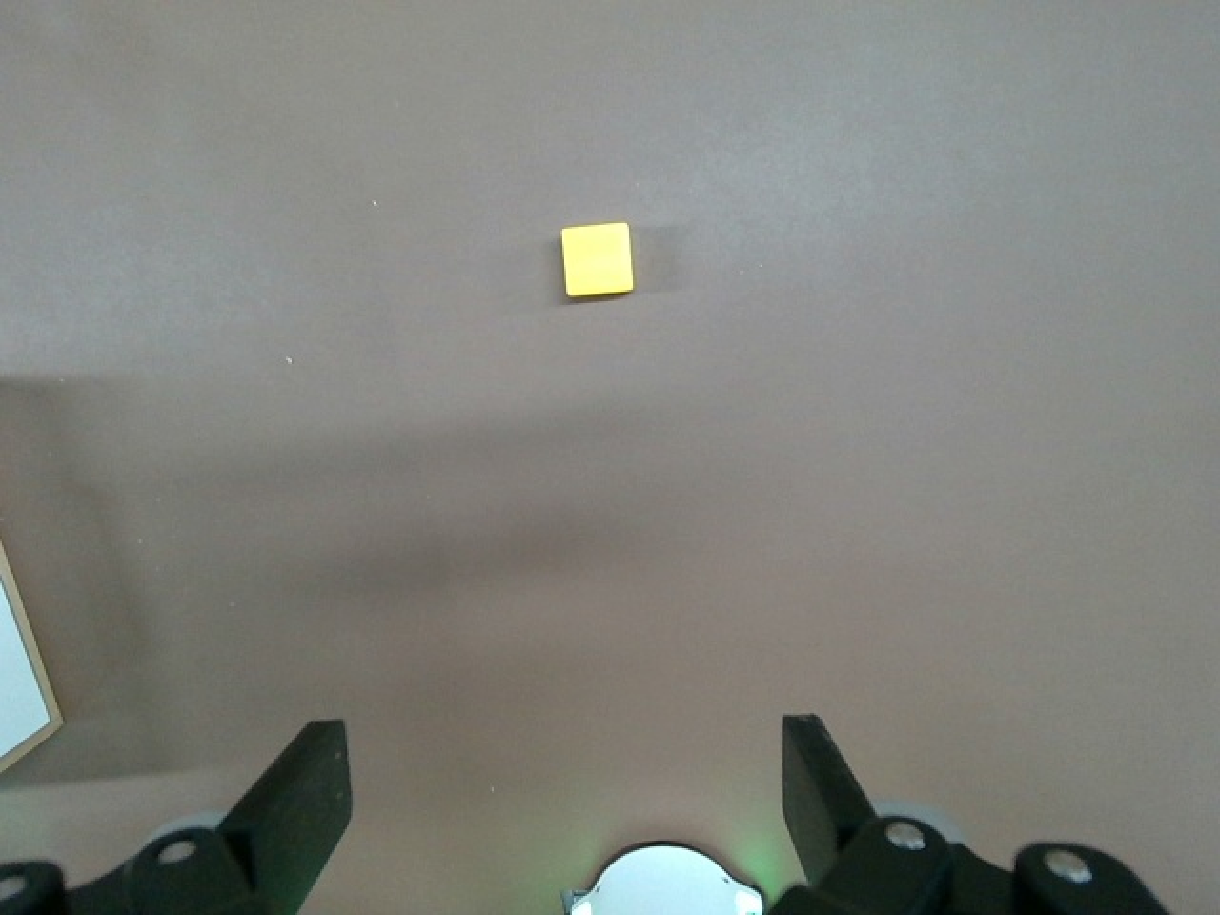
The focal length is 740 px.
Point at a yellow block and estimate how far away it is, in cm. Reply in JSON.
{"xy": [595, 248], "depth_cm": 55.4}
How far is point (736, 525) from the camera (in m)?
0.633
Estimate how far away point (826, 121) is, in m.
0.554
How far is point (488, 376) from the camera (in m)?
0.614
